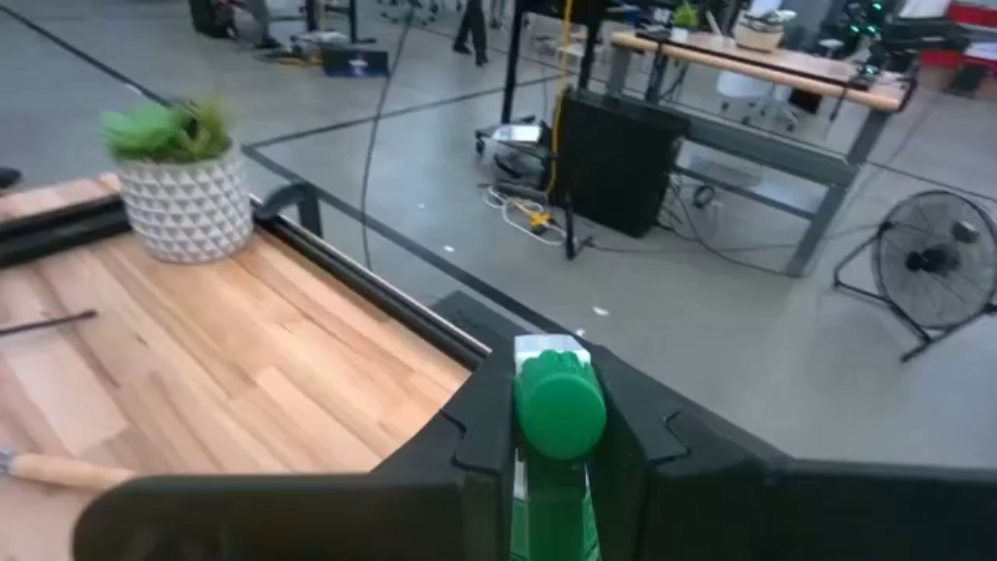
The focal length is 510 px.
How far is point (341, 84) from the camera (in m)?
4.05
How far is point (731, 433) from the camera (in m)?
1.58
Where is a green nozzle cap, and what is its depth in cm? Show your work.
Position in the image: (558, 395)
Opposite edges: (547, 350), (571, 458)
Size in the image = √((571 - 547)² + (458 - 350)²) = 111 px
Actual size ≈ 1.8 cm
Distance from the camera = focal length × actual size / size in the image = 510 × 1.8 / 111 = 8.3 cm
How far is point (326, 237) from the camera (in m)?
2.24
